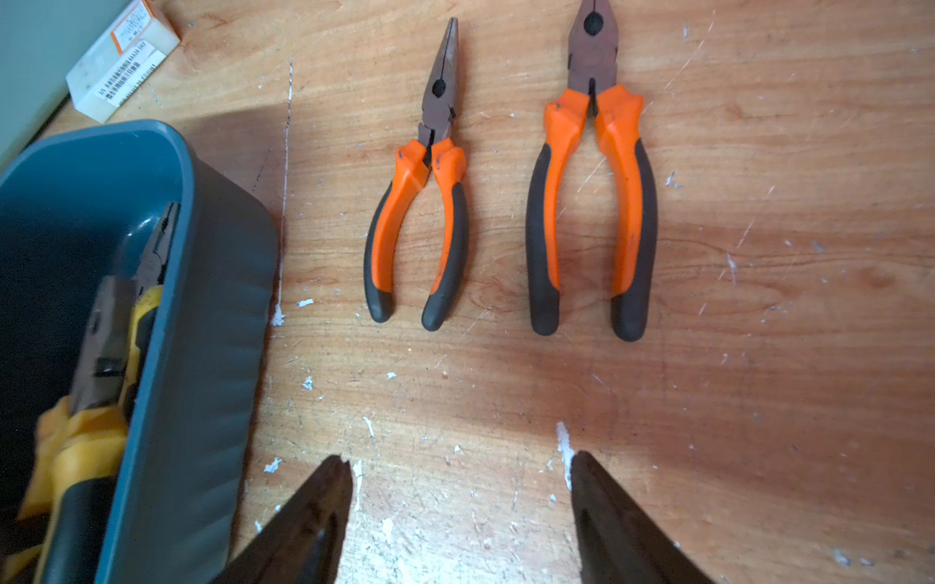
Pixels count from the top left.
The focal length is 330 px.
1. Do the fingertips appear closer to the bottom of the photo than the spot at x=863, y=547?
no
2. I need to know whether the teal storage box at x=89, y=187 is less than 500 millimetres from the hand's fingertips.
yes
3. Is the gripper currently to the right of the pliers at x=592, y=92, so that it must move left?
no
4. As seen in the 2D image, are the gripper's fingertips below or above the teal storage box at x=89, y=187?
below
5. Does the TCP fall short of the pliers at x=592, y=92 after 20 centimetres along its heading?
no
